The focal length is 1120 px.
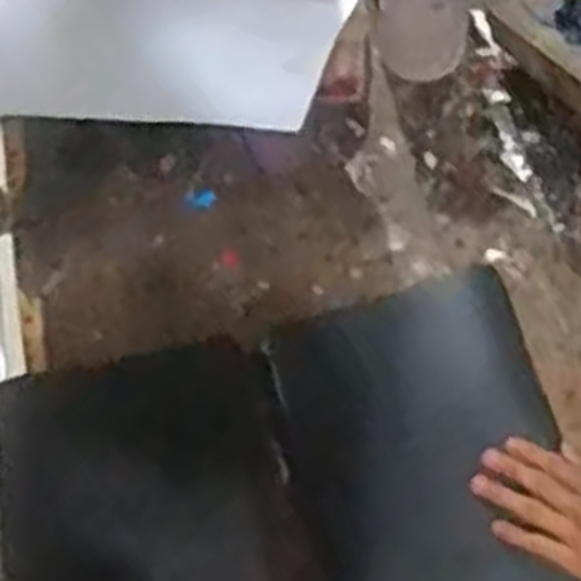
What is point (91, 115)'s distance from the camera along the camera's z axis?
97.6cm

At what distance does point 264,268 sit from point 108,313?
14.0 centimetres

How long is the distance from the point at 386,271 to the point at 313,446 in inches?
6.45

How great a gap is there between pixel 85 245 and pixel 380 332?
0.28 meters

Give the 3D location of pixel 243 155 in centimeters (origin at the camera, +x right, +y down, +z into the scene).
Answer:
(-4.2, -12.5, 104.0)

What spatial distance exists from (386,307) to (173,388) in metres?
0.19

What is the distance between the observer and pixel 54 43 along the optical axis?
1.01 metres

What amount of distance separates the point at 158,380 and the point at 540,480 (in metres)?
0.32

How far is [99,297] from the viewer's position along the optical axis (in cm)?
99.7

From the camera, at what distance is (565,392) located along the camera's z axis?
0.94m

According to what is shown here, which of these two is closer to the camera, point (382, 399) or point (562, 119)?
point (382, 399)

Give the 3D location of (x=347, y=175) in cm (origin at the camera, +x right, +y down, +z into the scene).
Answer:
(5.3, -10.6, 102.6)

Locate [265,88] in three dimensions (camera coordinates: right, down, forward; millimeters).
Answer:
(-19, -164, 912)

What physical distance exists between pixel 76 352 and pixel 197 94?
24.1 centimetres

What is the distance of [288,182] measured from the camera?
3.374 feet

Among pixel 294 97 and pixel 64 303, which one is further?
pixel 64 303

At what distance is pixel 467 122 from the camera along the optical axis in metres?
1.05

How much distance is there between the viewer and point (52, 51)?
101.1 centimetres

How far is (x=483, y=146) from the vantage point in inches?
40.84

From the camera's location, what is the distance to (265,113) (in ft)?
2.97

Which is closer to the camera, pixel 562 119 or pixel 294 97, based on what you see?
pixel 294 97
